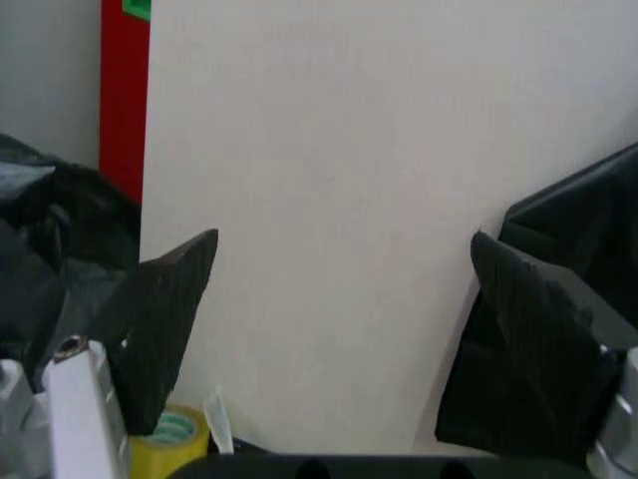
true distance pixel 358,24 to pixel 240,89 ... 0.149 metres
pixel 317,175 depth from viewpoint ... 0.411 metres
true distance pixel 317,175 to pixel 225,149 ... 0.120 metres
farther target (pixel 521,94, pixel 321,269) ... pixel 321,269
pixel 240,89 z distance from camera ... 0.393 metres
